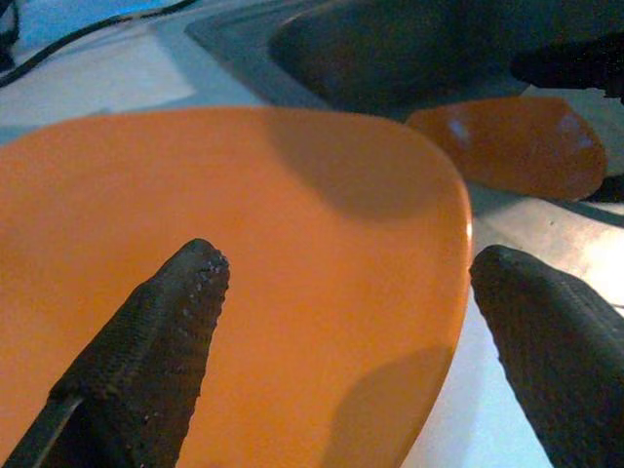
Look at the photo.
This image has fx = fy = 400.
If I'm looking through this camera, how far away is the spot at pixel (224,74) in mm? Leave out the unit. 297
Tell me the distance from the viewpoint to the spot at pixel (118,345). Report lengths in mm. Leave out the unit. 61
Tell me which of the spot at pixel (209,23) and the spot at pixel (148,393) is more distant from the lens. spot at pixel (209,23)
